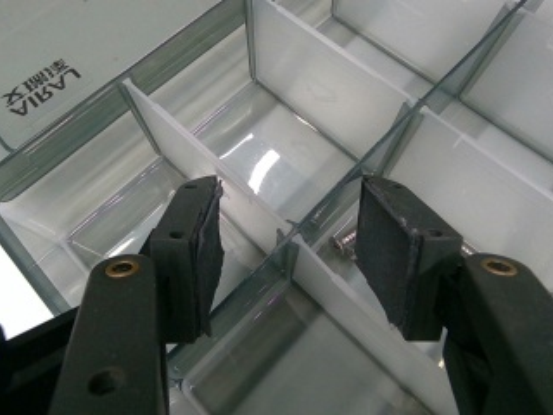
**Please compute the straight-line distance between the screw @ x=343, y=242 and the surface at x=448, y=265. (in metres) Roughly is fine. Digits only.**
0.06

**From the camera, how far is the box lid @ x=63, y=66? (in metres) Roughly is fine. Digits only.**
0.16

**Quick one: depth of the screw @ x=343, y=242? (in metres) Roughly is fine. Digits only.**
0.12

